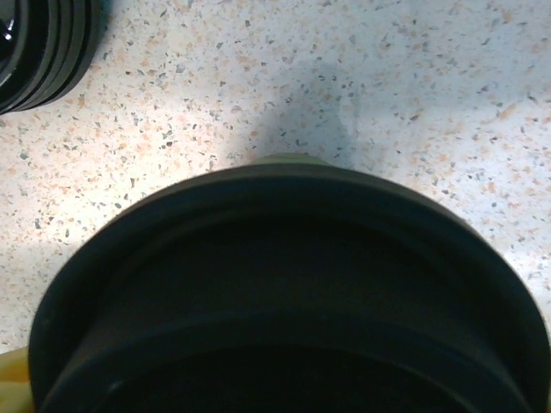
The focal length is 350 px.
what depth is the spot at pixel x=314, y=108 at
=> 153 mm
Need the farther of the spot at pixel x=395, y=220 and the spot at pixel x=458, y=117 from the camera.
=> The spot at pixel x=458, y=117
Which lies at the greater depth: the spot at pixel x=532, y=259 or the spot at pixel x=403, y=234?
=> The spot at pixel x=532, y=259
